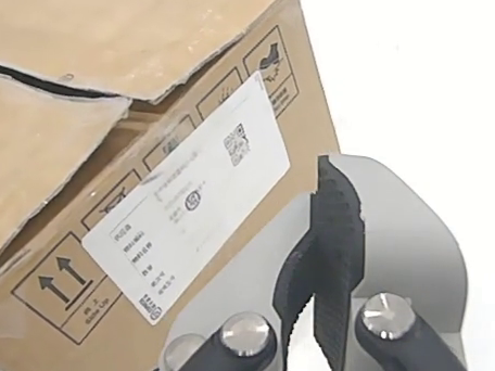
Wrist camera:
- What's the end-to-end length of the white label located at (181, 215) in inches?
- around 5.0 in
